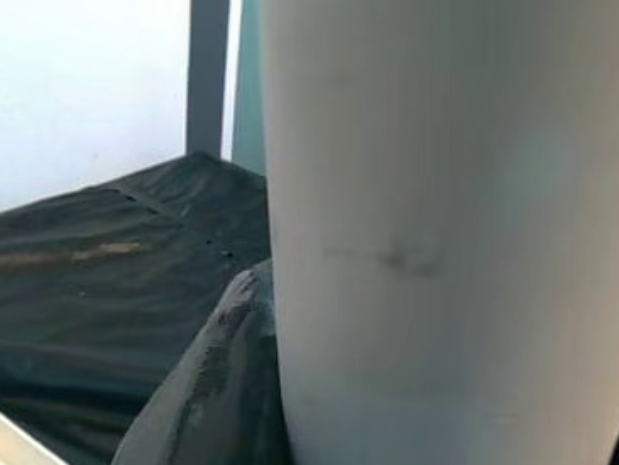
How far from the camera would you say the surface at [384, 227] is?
5.2 centimetres.
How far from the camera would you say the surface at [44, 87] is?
75.5 centimetres.
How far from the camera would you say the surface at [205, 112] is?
94.9 centimetres.
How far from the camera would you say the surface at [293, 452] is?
6.5 centimetres.
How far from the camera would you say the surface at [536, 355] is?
5.2 centimetres.
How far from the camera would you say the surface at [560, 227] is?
5.1 centimetres.
